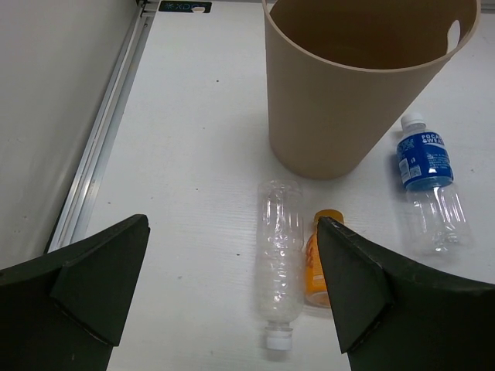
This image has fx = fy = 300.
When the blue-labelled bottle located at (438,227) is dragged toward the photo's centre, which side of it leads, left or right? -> left
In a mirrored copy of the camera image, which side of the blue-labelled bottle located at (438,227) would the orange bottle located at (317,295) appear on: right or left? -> right
